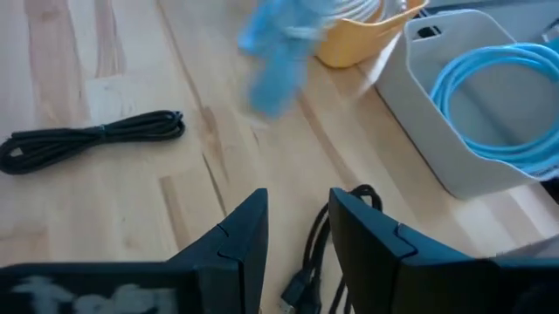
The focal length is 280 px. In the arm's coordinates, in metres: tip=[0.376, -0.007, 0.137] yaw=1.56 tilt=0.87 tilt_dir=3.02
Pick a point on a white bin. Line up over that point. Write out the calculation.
White bin: pixel (505, 100)
Spot straight below the gripper: (268, 264)
Error right in the image ≈ 0.283 m
Error up in the image ≈ 0.188 m
Image right, in the arm's axes = (cos(yaw), sin(yaw)) = (cos(1.56), sin(1.56)) = (0.011, 1.000)
Image up, in the arm's axes = (-sin(yaw), cos(yaw)) = (-1.000, 0.011)
Move = error right * image right + error up * image up = 0.283 * (0.011, 1.000) + 0.188 * (-1.000, 0.011) = (-0.185, 0.285) m
Target = tip + move = (0.376, -0.007) + (-0.185, 0.285) = (0.191, 0.278) m
Distance to move = sqrt((-0.185)^2 + 0.285^2) = 0.340 m
Lined up before the move (within 0.02 m)? 0.340 >= 0.02, so no
